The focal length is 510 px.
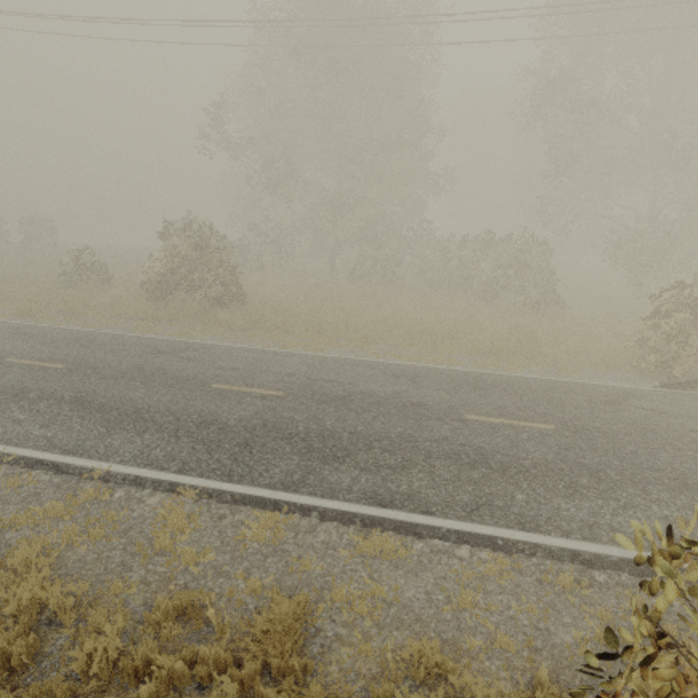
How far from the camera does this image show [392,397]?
11.6 meters

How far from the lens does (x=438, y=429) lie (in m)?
10.1

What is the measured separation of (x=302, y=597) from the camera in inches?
216

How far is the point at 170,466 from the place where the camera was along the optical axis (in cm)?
876

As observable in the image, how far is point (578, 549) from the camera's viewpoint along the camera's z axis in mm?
6824

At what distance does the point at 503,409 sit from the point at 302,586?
629 centimetres

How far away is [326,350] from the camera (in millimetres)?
15850

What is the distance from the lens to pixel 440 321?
57.0ft

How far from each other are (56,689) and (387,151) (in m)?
24.7

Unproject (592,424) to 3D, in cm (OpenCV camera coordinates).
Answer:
(504, 155, 1038)

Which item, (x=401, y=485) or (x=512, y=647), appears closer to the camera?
(x=512, y=647)

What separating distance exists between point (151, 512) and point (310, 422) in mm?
3411

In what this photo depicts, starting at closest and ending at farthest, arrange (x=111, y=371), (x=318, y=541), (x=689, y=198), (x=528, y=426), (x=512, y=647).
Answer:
1. (x=512, y=647)
2. (x=318, y=541)
3. (x=528, y=426)
4. (x=111, y=371)
5. (x=689, y=198)

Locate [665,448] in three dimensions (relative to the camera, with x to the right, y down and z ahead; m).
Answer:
(5.94, 1.86, 9.39)

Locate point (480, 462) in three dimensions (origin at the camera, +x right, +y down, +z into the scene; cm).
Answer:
(230, 197, 884)

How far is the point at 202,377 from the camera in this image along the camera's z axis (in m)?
12.6

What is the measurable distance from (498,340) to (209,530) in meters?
11.7

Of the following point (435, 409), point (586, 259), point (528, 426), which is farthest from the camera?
point (586, 259)

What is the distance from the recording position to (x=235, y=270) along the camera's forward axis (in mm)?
20015

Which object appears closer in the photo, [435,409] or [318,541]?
[318,541]

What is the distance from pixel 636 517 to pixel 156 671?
6.53m

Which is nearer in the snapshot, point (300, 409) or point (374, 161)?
point (300, 409)
